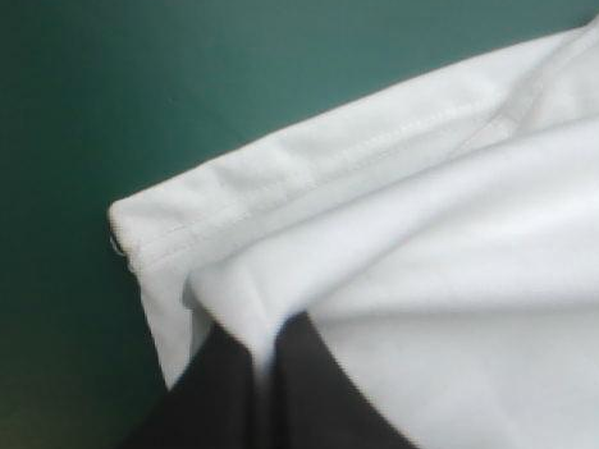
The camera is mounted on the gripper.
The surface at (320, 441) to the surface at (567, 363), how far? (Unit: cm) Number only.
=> 14.9
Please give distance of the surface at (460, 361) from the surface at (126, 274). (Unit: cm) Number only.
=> 10.5
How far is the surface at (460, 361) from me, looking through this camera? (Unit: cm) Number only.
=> 19.5
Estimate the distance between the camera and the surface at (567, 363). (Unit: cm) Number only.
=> 20.0
